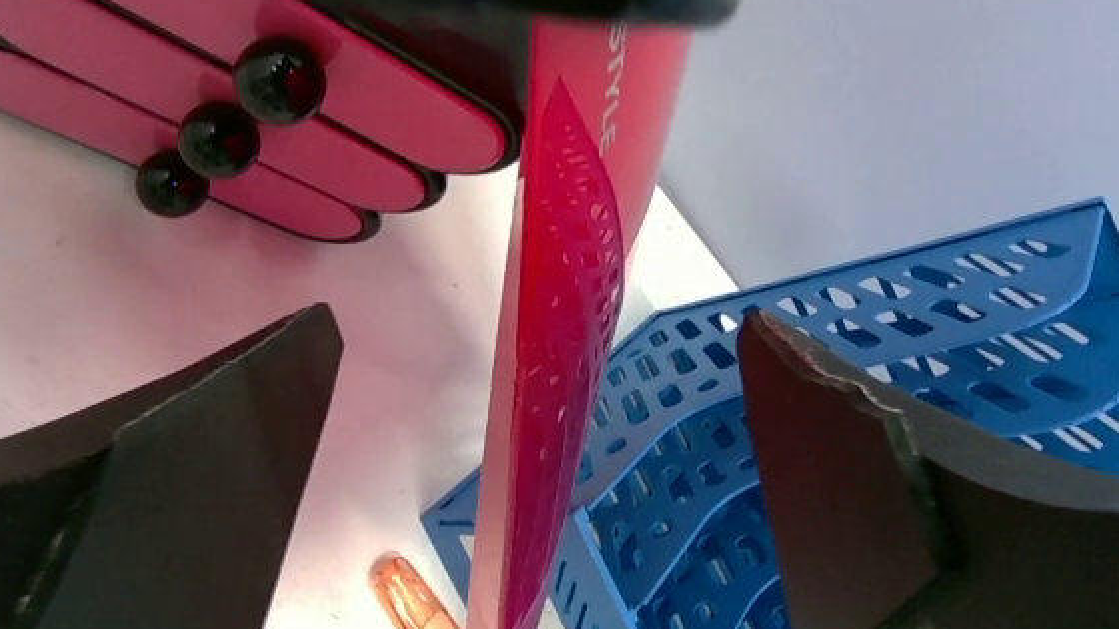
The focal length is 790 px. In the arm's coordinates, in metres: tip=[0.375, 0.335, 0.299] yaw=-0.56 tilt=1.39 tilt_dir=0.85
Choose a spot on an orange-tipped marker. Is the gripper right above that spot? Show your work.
Orange-tipped marker: pixel (428, 628)
Where the gripper would land: (130, 475)
Error right in the picture ≈ 0.153 m
Error up in the picture ≈ -0.060 m
Picture right, in the arm's axes = (cos(yaw), sin(yaw)) = (cos(-0.56), sin(-0.56)) = (0.847, -0.531)
Picture up, in the arm's axes = (-sin(yaw), cos(yaw)) = (0.531, 0.847)
Move = error right * picture right + error up * picture up = 0.153 * (0.847, -0.531) + (-0.060) * (0.531, 0.847) = (0.098, -0.132) m
Target = tip + move = (0.375, 0.335) + (0.098, -0.132) = (0.473, 0.203) m
Distance to move = sqrt(0.098^2 + (-0.132)^2) = 0.164 m
Lined up (within 0.02 m)? 0.164 >= 0.02, so no
